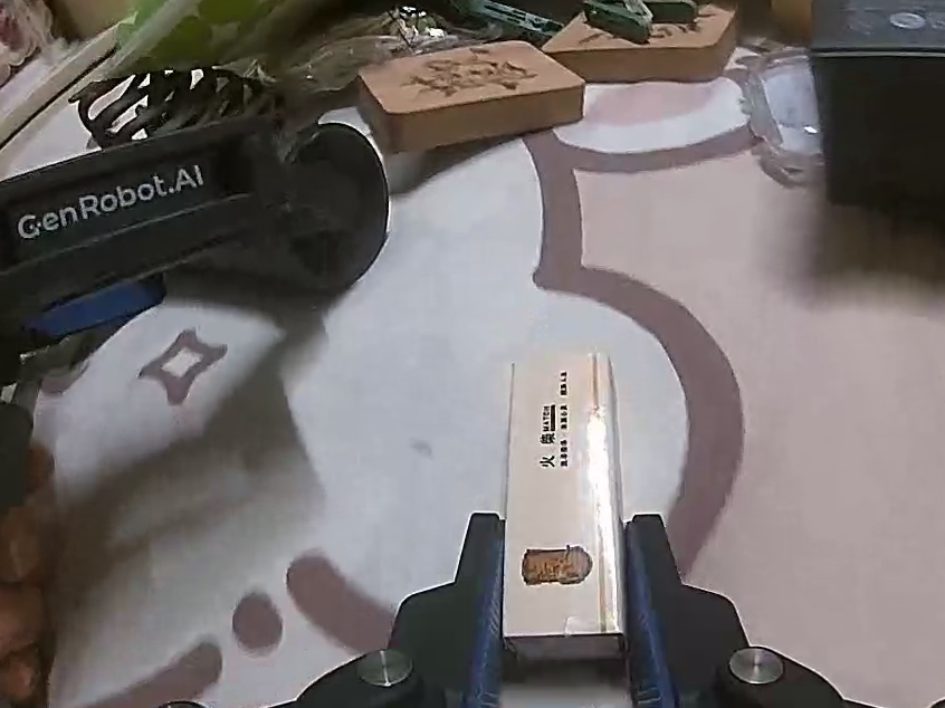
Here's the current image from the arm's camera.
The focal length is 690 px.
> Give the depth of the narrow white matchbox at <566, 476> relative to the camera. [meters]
It's roughly 0.115m from the lens.
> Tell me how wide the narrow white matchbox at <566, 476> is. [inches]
Approximately 0.8in.
